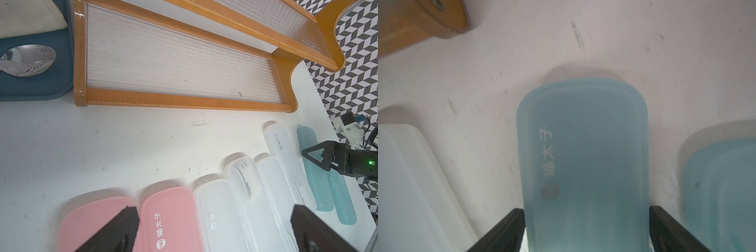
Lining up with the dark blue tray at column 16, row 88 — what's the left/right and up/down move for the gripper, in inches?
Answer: left: 8.7, up: 1.2
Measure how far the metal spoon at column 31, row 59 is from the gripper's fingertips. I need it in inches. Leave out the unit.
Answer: 10.1
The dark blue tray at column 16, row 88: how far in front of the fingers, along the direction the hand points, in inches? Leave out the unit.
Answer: 4.8
